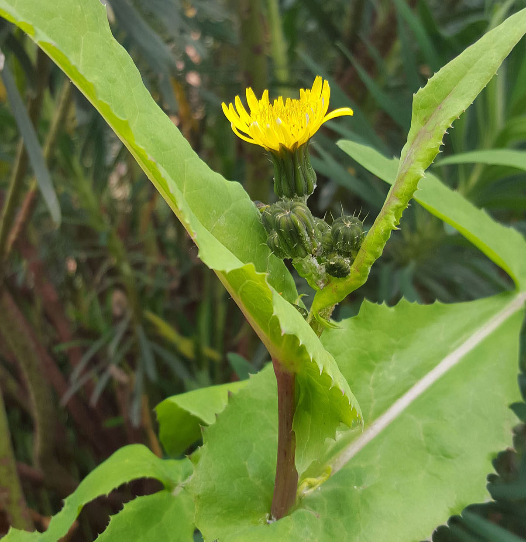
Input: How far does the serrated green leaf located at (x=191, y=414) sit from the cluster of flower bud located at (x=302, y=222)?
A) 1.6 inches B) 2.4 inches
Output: B
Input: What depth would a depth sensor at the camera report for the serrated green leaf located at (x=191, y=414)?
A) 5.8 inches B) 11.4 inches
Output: A
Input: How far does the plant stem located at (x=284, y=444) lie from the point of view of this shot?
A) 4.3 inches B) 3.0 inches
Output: A
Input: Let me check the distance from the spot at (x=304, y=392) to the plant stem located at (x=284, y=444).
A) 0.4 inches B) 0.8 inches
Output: A
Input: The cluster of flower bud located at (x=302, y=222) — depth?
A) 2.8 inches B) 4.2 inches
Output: B
